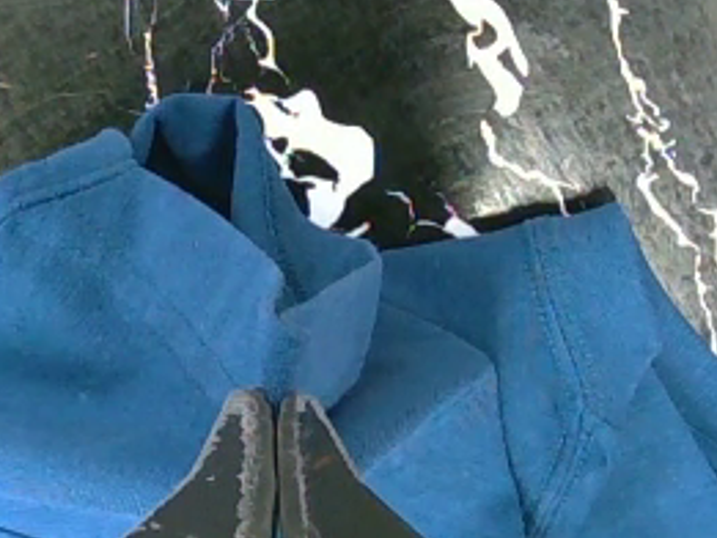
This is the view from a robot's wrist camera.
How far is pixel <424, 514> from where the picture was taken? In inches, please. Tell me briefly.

From where the picture was taken, pixel <424, 514> is about 10.8 inches away.

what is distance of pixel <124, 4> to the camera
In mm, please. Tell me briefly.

Along the camera's viewing axis, pixel <124, 4> is 285 millimetres out.

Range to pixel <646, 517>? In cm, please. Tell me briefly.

Looking through the camera, pixel <646, 517> is about 28.8 centimetres away.

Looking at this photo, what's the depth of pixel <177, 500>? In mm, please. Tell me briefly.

The camera sees pixel <177, 500> at a depth of 102 millimetres.

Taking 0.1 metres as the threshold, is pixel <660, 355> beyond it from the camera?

yes

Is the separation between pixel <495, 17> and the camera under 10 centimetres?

no

